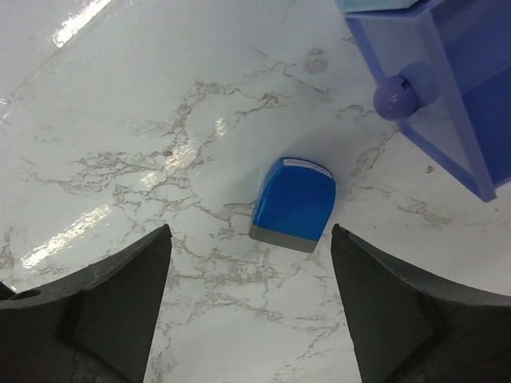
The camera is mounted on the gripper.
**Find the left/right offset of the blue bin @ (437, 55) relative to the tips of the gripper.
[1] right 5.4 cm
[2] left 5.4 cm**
1

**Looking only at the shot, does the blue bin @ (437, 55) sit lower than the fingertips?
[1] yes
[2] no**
2

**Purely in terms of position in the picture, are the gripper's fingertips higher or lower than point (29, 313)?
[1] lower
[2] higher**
2

